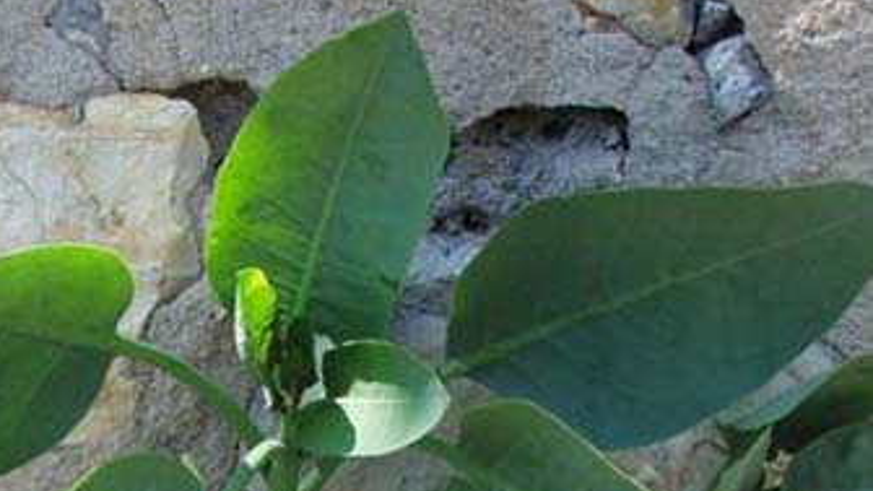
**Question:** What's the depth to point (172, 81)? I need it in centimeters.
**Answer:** ~70.1 cm

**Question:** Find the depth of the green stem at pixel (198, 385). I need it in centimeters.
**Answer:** ~64.2 cm

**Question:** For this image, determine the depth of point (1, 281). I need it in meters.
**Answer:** ~0.579 m

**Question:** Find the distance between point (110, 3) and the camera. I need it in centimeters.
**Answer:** ~69.9 cm

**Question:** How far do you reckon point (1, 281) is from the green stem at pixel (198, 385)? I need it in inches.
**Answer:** ~3.2 in

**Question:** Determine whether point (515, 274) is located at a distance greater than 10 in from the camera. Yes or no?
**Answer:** yes

